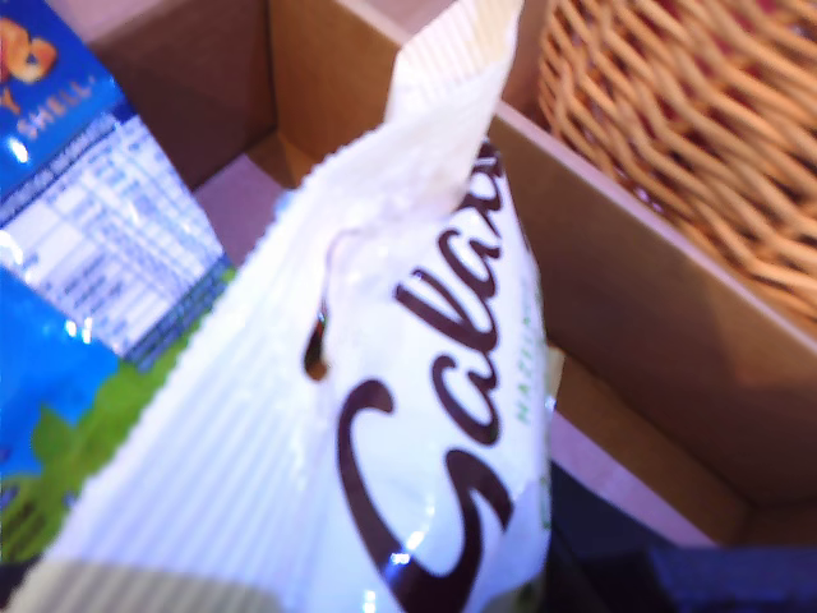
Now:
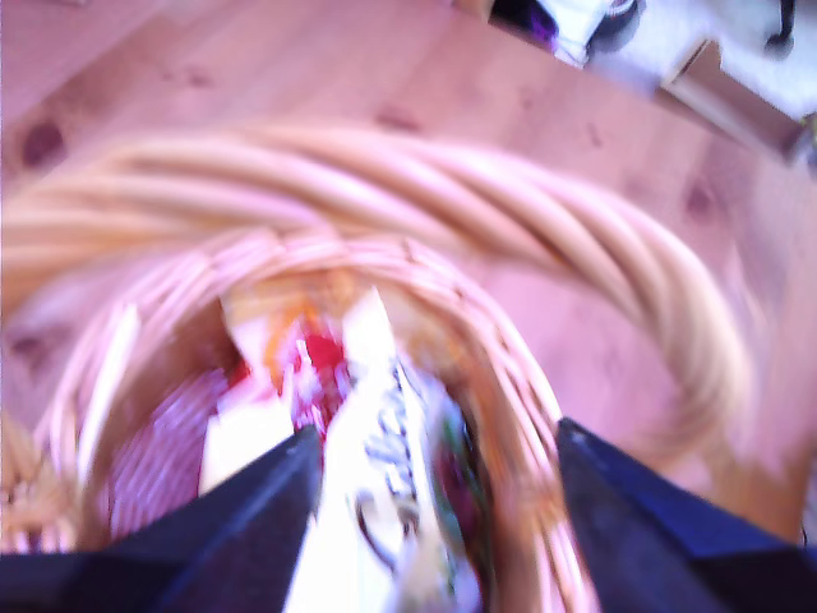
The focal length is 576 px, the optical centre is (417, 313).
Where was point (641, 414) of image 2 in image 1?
out of view
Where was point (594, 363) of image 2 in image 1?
out of view
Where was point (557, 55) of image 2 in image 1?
out of view
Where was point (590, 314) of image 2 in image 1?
out of view
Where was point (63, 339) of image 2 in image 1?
out of view
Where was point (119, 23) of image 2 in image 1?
out of view
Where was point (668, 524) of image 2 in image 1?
on the gripper
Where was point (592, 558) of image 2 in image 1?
on the gripper
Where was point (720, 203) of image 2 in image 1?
out of view
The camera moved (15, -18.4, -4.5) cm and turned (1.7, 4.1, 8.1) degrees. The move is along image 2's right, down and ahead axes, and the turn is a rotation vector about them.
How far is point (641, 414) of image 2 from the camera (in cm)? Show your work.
Same point in image 1: out of view, so can't triangulate
Depth by eye ≈ 34.3 cm
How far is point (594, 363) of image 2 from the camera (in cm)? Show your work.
Same point in image 1: out of view, so can't triangulate
Depth by eye ≈ 35.2 cm
